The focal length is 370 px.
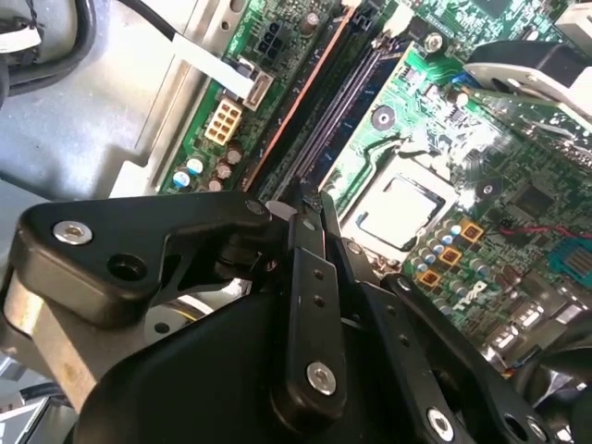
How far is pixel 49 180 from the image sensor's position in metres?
0.201

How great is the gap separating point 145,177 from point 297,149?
0.273 feet

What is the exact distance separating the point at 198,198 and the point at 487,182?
0.167m

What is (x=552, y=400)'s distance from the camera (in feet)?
0.597

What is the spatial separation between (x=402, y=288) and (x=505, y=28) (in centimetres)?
13.7

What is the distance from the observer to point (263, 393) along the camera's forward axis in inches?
2.50

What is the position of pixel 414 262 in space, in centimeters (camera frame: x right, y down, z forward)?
(7.2, 2.5, 21.9)

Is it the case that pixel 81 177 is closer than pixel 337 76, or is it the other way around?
pixel 337 76

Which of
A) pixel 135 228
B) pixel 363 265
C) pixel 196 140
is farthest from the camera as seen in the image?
pixel 196 140

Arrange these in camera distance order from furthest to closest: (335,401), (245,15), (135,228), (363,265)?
(245,15), (363,265), (135,228), (335,401)

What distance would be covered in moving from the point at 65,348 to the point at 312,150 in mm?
138

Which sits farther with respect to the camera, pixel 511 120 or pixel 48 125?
pixel 48 125

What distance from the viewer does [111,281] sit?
0.218 ft

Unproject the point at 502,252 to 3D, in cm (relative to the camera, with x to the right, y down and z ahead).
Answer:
(12.8, 1.9, 22.4)

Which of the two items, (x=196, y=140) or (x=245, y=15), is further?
(x=196, y=140)

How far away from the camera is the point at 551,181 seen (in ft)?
0.672

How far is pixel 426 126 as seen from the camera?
185 millimetres

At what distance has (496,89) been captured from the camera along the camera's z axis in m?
0.151

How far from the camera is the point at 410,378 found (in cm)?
7.1

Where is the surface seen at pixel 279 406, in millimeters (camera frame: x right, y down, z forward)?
(-3, 31, 61)

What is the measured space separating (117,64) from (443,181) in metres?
0.177

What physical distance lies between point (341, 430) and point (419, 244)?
0.540 feet

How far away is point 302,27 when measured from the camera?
0.157 m
